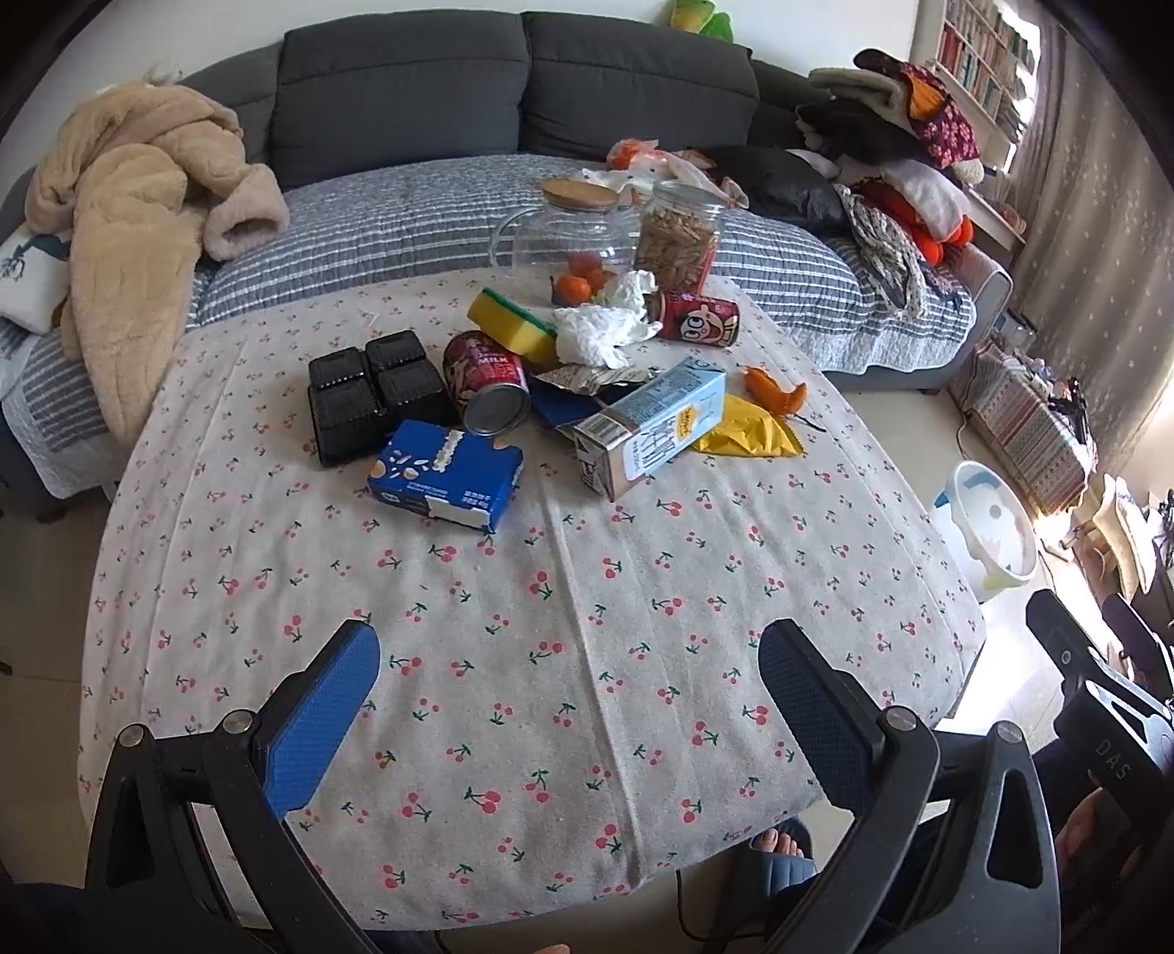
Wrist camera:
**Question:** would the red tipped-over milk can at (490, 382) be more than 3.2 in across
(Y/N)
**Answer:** N

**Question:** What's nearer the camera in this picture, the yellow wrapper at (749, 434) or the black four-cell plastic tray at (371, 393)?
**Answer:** black four-cell plastic tray

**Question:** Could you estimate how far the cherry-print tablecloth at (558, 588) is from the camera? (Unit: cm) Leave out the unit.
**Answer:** 26.5

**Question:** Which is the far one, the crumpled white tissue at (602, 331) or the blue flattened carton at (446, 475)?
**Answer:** crumpled white tissue

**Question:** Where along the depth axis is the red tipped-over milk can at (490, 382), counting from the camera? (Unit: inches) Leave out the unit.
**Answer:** 11.8

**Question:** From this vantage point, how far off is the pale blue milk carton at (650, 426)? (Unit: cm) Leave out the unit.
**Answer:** 28.8

